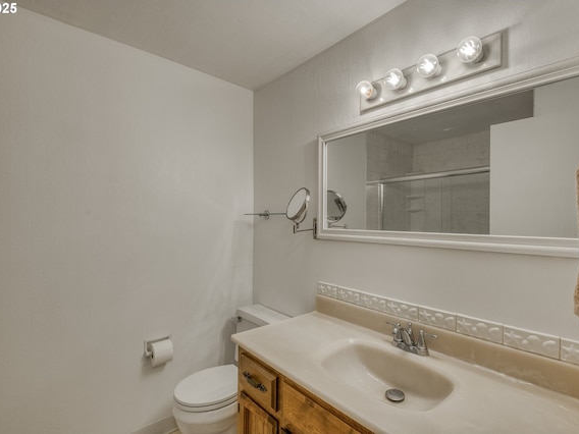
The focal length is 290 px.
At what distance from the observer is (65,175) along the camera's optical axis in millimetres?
1555

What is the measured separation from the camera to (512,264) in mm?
988

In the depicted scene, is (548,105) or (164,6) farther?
(164,6)

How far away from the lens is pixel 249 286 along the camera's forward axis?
2239mm

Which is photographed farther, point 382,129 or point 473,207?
point 382,129

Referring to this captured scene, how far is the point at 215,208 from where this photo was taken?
207 centimetres

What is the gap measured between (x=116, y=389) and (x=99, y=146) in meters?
1.36

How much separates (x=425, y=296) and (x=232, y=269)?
53.4 inches

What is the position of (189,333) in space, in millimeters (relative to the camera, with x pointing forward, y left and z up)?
(1950, 657, -767)

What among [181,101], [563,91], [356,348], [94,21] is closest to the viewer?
[563,91]

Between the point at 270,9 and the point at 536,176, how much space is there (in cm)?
132

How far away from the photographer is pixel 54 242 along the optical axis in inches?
60.1

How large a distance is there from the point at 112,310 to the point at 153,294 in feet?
0.72

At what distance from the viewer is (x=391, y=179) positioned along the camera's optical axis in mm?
1367

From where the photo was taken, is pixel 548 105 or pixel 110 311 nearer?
pixel 548 105

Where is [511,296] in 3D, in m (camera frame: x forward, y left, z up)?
(0.99, -0.76, -0.27)

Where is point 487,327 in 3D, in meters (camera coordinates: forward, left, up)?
(1.03, -0.71, -0.39)

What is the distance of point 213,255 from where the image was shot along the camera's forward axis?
2065mm

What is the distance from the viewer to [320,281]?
1.68 meters

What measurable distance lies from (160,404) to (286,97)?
210cm

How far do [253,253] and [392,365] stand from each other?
52.3 inches

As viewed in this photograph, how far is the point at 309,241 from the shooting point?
5.80 feet

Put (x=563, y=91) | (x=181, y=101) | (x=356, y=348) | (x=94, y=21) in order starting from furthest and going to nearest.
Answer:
(x=181, y=101), (x=94, y=21), (x=356, y=348), (x=563, y=91)
